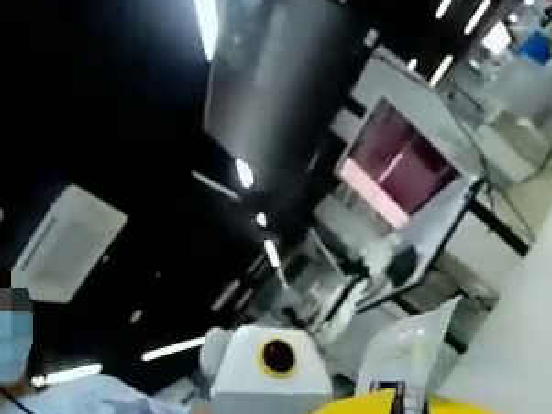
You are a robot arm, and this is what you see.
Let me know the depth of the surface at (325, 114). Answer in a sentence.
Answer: Its depth is about 0.76 m.
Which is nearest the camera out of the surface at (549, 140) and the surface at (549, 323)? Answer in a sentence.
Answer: That's the surface at (549, 323).
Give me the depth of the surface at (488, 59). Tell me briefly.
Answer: Approximately 4.61 m.
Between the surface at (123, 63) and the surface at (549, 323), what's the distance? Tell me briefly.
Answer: ~2.47 m
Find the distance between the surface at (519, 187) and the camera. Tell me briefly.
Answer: Close to 3.17 m.
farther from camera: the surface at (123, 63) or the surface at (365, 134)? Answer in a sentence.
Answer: The surface at (123, 63) lies farther out.
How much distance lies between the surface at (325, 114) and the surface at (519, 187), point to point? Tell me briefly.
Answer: 3.27 m
